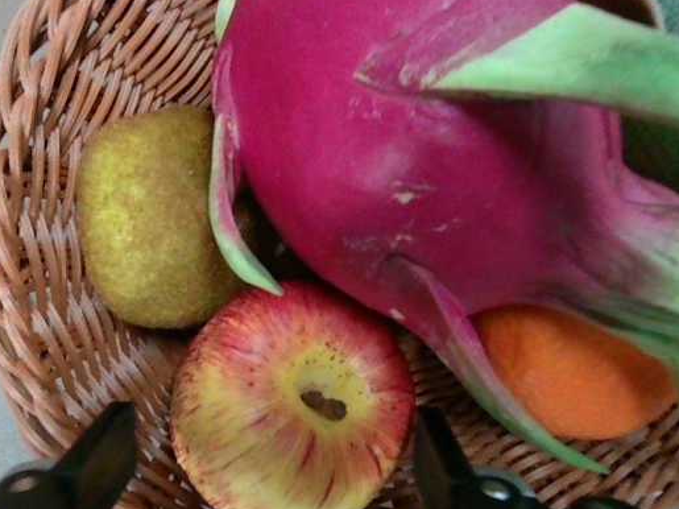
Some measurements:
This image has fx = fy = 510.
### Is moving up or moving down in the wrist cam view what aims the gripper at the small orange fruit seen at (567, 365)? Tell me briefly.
Up, in the image.

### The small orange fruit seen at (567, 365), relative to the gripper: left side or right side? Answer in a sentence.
The answer is right.

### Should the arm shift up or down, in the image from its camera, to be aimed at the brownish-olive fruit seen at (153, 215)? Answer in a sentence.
Camera frame says up.

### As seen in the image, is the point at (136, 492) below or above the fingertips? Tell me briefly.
In the image, the point at (136, 492) is below the fingertips.

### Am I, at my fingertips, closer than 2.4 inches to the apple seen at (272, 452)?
yep

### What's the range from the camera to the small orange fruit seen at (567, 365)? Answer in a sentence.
I'd estimate 5.6 inches.

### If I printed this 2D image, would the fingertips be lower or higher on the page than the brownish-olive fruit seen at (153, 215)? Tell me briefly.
In the 2D image, the fingertips appear lower than the brownish-olive fruit seen at (153, 215).

